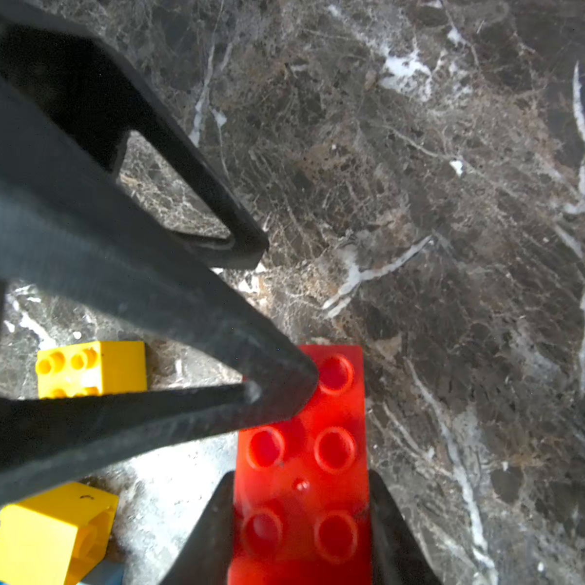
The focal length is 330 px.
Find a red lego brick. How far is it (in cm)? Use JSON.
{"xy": [301, 468], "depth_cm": 7.5}
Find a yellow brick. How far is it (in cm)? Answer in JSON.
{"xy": [96, 368], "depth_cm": 15.2}
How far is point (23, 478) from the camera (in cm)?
5.4
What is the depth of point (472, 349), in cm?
17.4
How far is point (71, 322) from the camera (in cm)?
19.6
